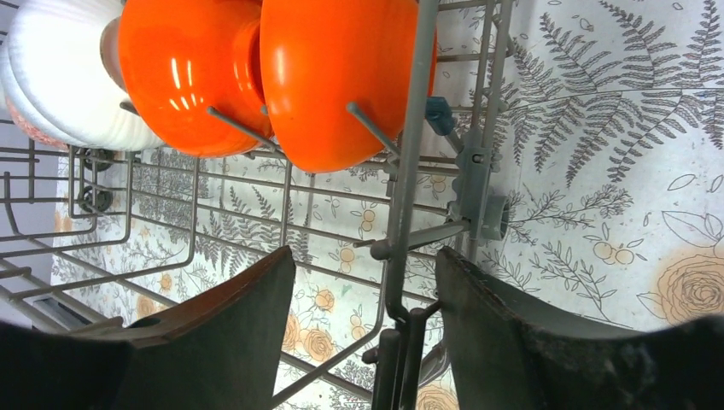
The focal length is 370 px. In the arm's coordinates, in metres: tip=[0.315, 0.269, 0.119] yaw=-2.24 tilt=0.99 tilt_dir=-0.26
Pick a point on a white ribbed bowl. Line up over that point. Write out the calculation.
White ribbed bowl: pixel (68, 87)
Spot straight below the gripper: (453, 235)
Gap right in the picture ≈ -0.192 m
Gap up in the picture ≈ 0.093 m
Picture right, in the arm's axes = (cos(yaw), sin(yaw)) = (cos(-2.24), sin(-2.24)) = (-0.620, -0.784)
Picture up, in the arm's axes = (-sin(yaw), cos(yaw)) = (0.784, -0.620)
Move = gap right × picture right + gap up × picture up = -0.192 × (-0.620, -0.784) + 0.093 × (0.784, -0.620) = (0.192, 0.093) m
Goal = tip + move = (0.315, 0.269) + (0.192, 0.093) = (0.507, 0.362) m
Length of the move = √(0.192² + 0.093²) = 0.213 m
Lined up to begin with (within 0.02 m)? 0.213 ≥ 0.02, so no
